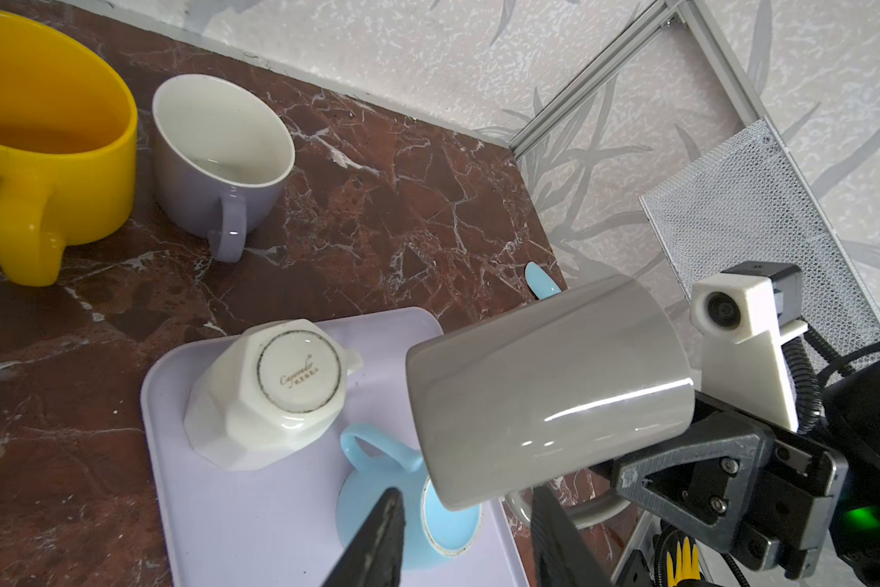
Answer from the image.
Suppose a toss meant for the grey mug located at 223,145 hit the yellow mug located at 54,106 instead. Did it go wide to the left or right of the target, as seen by the camera? left
Which way, leftward or rightward in the camera's view, must the blue mug located at 440,532 be slid to knock into the grey mug located at 223,145? leftward
To put the lilac tray located at 254,549 dead centre, is aiming the camera a bit more to the left the correct fix? yes
In a left-to-right mirrored copy of this picture, which half holds the part of the lilac tray located at 254,549: left or right? right
